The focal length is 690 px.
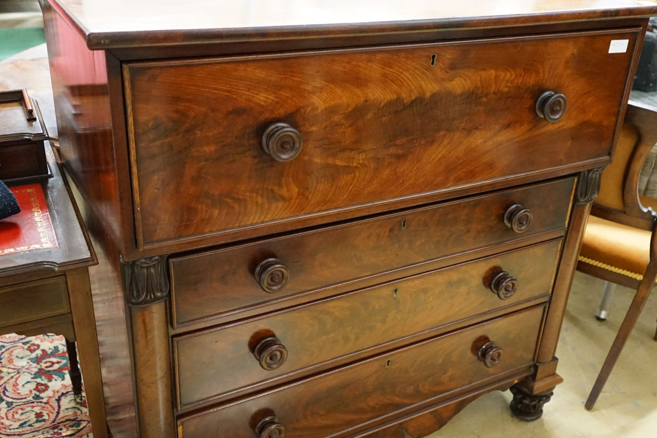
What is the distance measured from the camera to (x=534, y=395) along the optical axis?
1.84 meters

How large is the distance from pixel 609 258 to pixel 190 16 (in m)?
1.32

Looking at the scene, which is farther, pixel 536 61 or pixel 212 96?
pixel 536 61

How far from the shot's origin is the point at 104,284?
136 centimetres

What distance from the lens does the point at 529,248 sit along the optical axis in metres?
1.55

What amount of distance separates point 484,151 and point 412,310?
39 cm

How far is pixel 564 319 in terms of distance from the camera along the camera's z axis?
2.37 m

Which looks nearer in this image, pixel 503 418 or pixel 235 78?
pixel 235 78

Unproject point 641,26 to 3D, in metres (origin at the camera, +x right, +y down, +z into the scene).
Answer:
(0.62, -0.38, 1.34)

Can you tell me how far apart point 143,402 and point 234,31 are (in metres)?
0.67

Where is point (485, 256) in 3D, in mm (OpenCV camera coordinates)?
(345, 82, 1499)

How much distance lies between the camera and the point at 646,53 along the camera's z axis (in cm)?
208

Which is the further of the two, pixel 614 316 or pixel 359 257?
pixel 614 316

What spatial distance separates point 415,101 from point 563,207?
0.55 metres

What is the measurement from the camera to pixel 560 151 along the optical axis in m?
1.40

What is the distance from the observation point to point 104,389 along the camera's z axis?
164 cm

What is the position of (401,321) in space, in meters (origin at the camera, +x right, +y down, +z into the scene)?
(0.16, 0.22, 1.48)

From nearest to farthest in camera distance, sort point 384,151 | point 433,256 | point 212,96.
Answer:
point 212,96, point 384,151, point 433,256

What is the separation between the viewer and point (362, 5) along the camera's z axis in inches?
46.5

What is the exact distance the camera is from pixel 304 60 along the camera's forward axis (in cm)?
105

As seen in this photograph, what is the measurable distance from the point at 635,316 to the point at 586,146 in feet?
2.17

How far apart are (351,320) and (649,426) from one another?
1.07 metres

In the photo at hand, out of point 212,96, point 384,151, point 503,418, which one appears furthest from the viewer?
point 503,418
